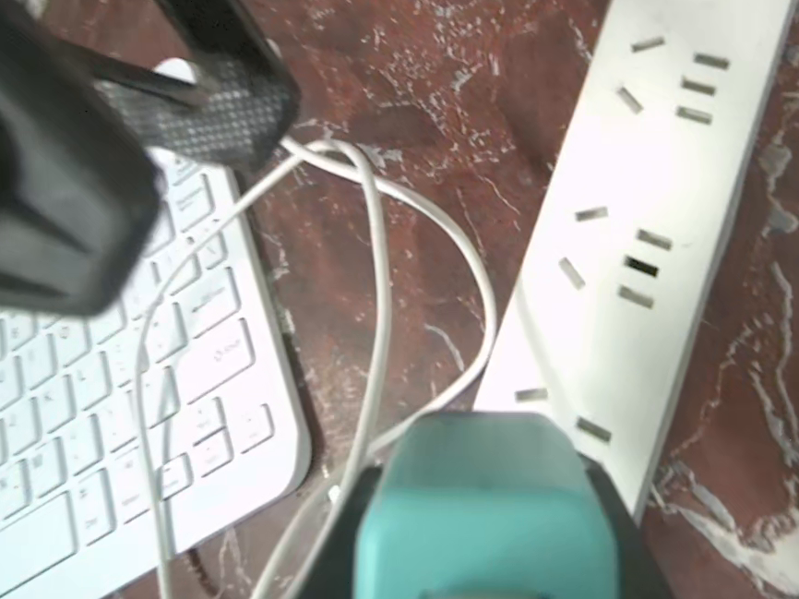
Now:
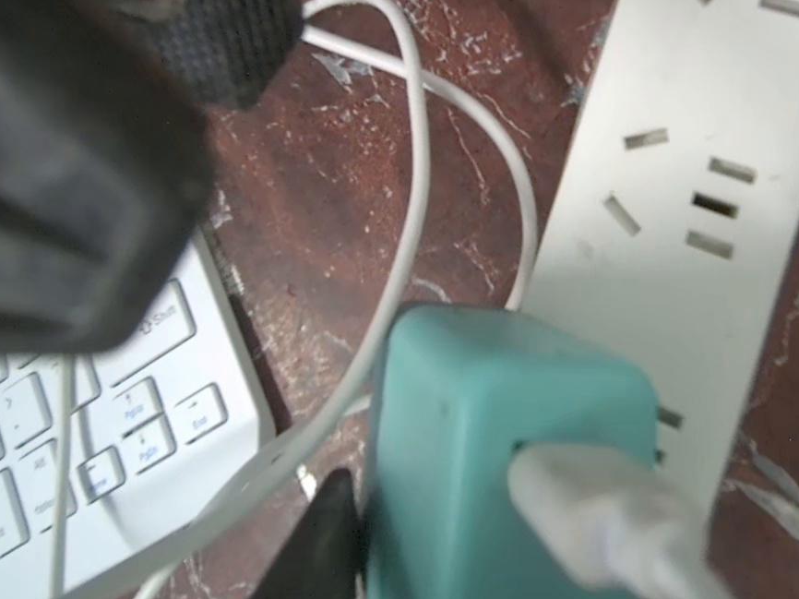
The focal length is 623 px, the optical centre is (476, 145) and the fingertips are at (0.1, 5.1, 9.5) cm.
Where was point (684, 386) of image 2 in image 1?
[612, 410]
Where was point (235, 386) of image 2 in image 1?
[282, 407]
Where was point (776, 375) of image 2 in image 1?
[711, 415]
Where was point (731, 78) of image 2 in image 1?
[654, 169]
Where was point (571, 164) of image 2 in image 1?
[536, 235]
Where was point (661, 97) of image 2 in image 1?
[603, 183]
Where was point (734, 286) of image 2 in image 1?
[654, 331]
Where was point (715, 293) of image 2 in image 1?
[639, 336]
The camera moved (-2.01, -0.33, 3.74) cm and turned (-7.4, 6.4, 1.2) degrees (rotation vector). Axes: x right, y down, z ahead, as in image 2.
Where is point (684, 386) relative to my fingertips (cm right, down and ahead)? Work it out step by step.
Same point in image 1: (612, 410)
Lens distortion: small
Without the rotation = (612, 410) rotated by (7.4, -6.4, -1.2) degrees = (540, 314)
Disparity in x = 540 - 684 = -144 px
Pixels from centre = 540 - 476 = 64 px
Depth = (focal length · move right - pixels from centre · move ahead) / disparity = (623 · (-2.01) - 64 · 3.74) / (-144) = (-1252.23 - 239.36) / (-144) = -1491.59 / (-144) = 10.4 cm
Right of the camera ≈ 3.4 cm
Down from the camera ≈ 3.7 cm
Offset = (right, down, depth) - fingertips = (3.4, 3.7, 10.4) - (0.1, 5.1, 9.5) = (3.3, -1.4, 0.9) cm
If I closed now, would that point be between the fingertips? maybe
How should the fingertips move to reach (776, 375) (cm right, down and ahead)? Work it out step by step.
Same point in image 1: (711, 415)
Lens distortion: small
Without the rotation = (711, 415) rotated by (7.4, -6.4, -1.2) degrees = (630, 313)
Disparity in x = 630 - 776 = -146 px
Pixels from centre = 630 - 476 = 154 px
Depth = (focal length · move right - pixels from centre · move ahead) / disparity = (623 · (-2.01) - 154 · 3.74) / (-146) = (-1252.23 - 575.96) / (-146) = -1828.19 / (-146) = 12.5 cm
Right of the camera ≈ 6.0 cm
Down from the camera ≈ 4.3 cm
Offset = (right, down, depth) - fingertips = (6.0, 4.3, 12.5) - (0.1, 5.1, 9.5) = (5.9, -0.8, 3.0) cm
If I closed now, would that point be between the fingertips? no
